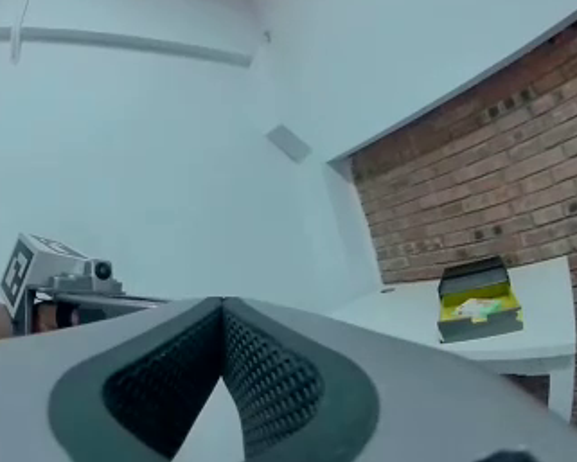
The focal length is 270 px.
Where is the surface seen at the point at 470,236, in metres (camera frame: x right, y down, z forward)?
(0.725, 0.046, 1.046)

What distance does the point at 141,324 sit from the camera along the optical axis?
0.295 ft

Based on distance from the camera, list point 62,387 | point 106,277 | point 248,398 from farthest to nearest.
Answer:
point 106,277, point 248,398, point 62,387

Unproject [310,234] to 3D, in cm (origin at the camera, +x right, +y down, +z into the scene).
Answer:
(11.1, 2.0, 142.3)

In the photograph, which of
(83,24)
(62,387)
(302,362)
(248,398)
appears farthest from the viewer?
(83,24)

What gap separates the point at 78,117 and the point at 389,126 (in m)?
1.287

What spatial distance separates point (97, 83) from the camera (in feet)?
2.811

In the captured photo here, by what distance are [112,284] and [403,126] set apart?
1.278m

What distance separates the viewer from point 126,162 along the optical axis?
0.916 m

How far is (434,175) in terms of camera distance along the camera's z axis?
1.116 m

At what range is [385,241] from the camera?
1.366 m

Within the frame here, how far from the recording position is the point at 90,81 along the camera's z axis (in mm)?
837

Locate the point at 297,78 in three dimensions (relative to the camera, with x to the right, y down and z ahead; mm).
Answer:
(79, -852, 1391)

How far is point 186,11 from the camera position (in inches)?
44.87

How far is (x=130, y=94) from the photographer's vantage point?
946 millimetres

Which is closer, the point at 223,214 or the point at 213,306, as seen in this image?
the point at 213,306

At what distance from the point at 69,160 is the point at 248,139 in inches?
33.01

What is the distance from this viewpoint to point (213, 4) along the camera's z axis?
1278mm

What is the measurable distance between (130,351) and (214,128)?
126.4 centimetres

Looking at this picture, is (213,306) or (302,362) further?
(213,306)

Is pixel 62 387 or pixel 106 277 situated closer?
pixel 62 387

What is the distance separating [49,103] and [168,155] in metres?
0.552

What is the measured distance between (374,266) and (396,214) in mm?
288
